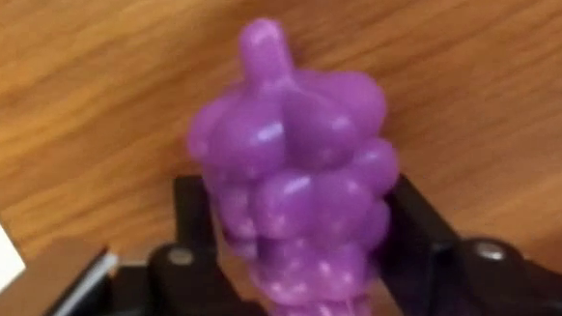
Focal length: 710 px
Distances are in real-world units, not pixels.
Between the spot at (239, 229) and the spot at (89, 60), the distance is 2 in.
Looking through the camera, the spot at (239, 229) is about 6 in away.
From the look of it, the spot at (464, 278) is 5 in from the camera.
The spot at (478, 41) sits 7 in from the camera.
